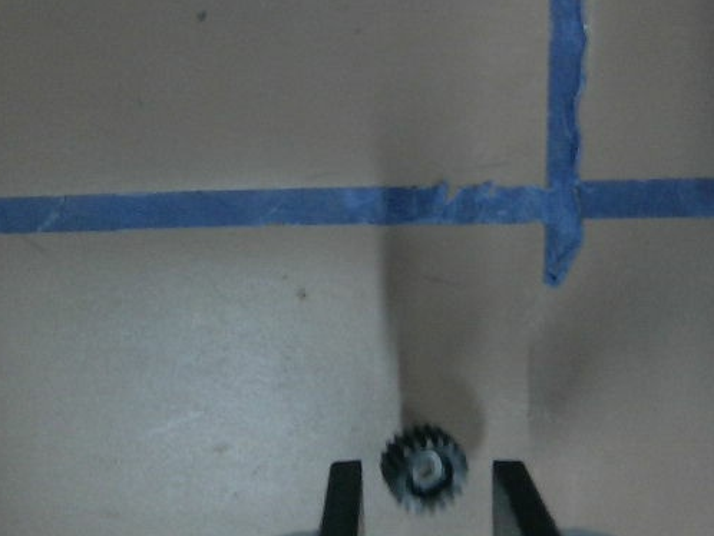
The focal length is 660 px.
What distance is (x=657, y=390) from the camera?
0.582 feet

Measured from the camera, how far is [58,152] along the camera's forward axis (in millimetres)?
182

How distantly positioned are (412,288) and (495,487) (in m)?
0.055

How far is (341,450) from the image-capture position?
7.45 inches

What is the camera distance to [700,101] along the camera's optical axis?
16.3 cm

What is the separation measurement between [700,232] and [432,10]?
0.090m

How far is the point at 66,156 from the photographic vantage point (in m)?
0.182

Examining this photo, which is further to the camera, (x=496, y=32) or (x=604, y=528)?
(x=604, y=528)

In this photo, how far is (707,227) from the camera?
168mm

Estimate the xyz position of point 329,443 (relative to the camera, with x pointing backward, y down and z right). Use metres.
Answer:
(-0.189, 0.050, -0.008)

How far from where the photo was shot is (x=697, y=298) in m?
0.172

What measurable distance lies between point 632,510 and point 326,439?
89mm

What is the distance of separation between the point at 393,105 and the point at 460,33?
0.025 metres

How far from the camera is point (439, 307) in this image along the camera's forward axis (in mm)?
179

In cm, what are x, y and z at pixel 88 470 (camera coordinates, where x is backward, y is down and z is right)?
(-19.8, 6.0, -7.9)

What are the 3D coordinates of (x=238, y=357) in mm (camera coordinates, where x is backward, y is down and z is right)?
(-187, 25, -33)

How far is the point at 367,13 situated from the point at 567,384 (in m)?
0.112

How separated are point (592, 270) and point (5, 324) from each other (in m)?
0.165

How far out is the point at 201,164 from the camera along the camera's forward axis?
0.586 ft
